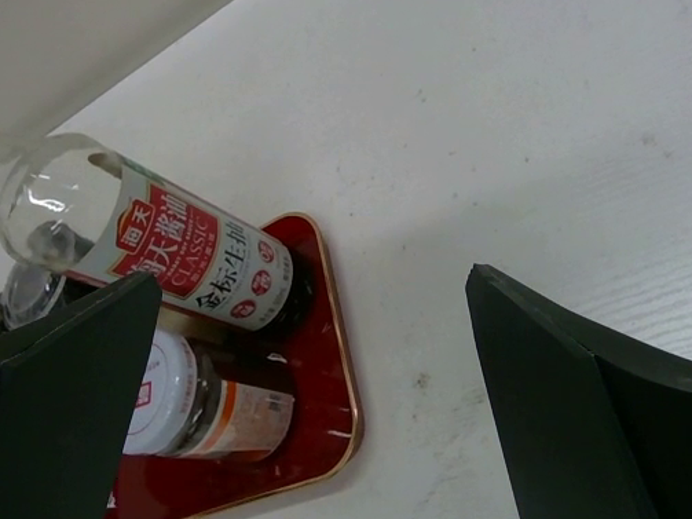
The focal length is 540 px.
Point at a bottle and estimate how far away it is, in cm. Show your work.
Position in the image: (74, 211)
Opposite edges: (71, 276), (112, 151)
Size in the image = sqrt((112 - 71)**2 + (276 - 151)**2) = 132 px
True size ~ 6.0 cm
Distance from the camera = focal length * true size / size in the image = 540 * 6.0 / 132 = 24.5 cm
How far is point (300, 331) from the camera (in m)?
0.34
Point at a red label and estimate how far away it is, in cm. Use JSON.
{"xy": [167, 236], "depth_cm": 25.9}
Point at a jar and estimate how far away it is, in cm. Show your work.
Position in the image: (212, 404)
Opposite edges: (200, 457), (230, 351)
Size in the image = sqrt((230 - 200)**2 + (457 - 351)**2) = 110 px
True size ~ 5.5 cm
Distance from the camera = focal length * true size / size in the image = 540 * 5.5 / 110 = 27.0 cm
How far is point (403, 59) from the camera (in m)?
0.39
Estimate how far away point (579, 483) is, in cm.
8.2
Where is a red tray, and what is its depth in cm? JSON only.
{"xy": [160, 493], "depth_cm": 35.7}
